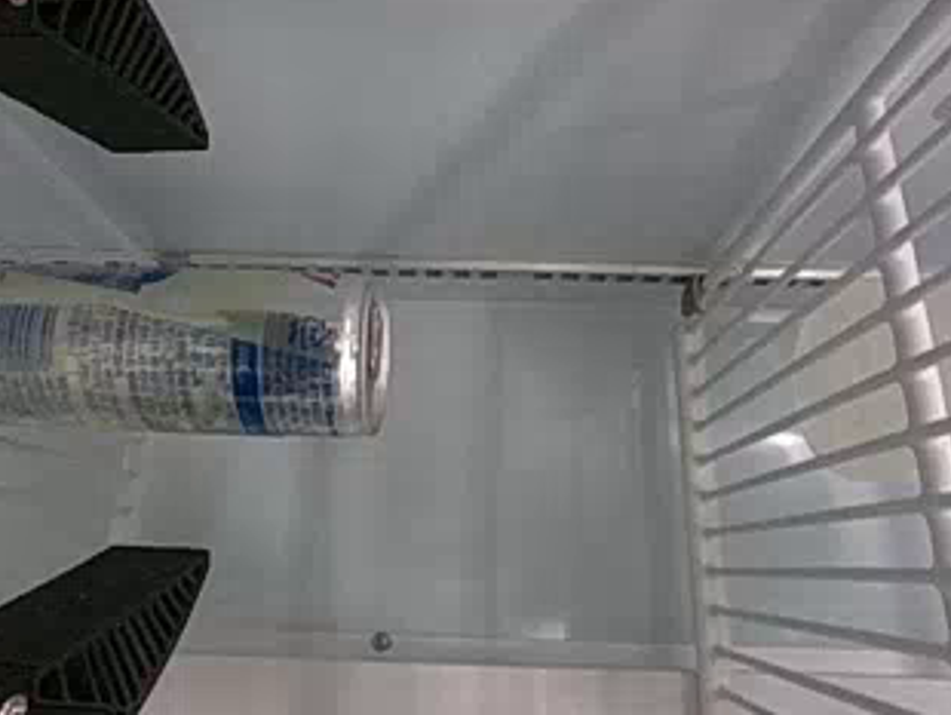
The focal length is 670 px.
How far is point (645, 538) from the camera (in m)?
0.346
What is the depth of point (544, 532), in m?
0.346
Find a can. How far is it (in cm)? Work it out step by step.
Position in the image: (72, 345)
Opposite edges: (152, 431), (157, 271)
Size in pixels = √((157 − 152)² + (431 − 271)²) = 160 px
True size ≈ 4.9 cm
Distance = focal length × true size / size in pixels = 670 × 4.9 / 160 = 20.5 cm
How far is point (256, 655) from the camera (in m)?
0.320
